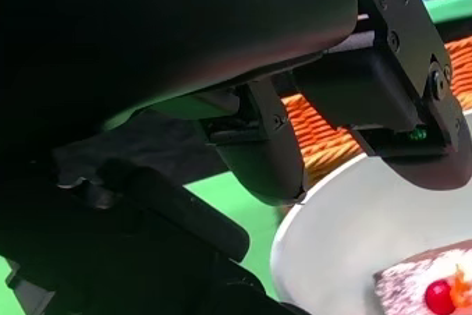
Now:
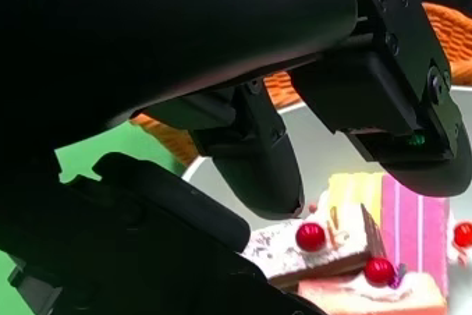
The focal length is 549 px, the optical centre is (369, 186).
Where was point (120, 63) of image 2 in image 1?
on the gripper
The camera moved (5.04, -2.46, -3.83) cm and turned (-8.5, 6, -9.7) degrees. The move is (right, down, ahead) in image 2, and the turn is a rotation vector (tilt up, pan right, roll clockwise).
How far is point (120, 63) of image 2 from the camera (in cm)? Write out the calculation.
Same point in image 1: it moves with the camera, so can't triangulate
Estimated depth ≈ 7.1 cm
